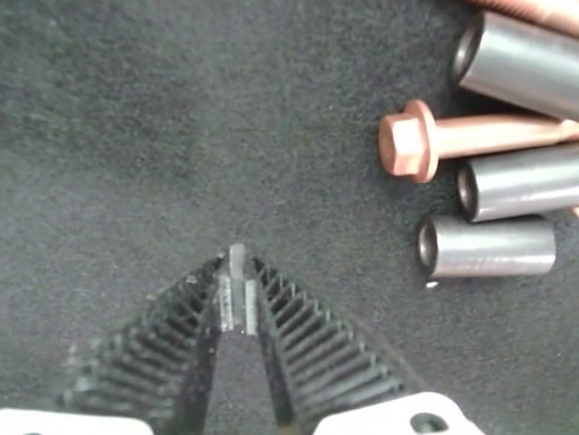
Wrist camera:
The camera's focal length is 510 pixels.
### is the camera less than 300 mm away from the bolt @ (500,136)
Yes.

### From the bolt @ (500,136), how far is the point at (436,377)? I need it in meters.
~0.088 m

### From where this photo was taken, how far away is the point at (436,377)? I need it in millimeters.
The depth is 172 mm.

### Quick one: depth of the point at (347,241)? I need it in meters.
It's roughly 0.146 m from the lens.

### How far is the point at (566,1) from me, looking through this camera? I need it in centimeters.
Around 10.8 cm.

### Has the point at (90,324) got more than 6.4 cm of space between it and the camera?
Yes.

